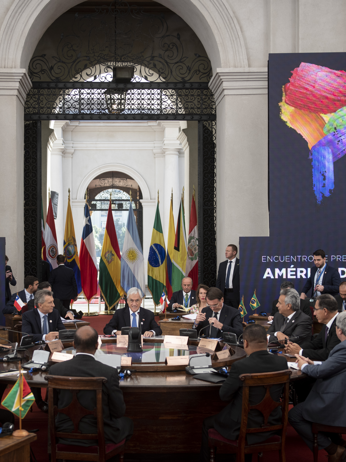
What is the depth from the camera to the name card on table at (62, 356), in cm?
387.5
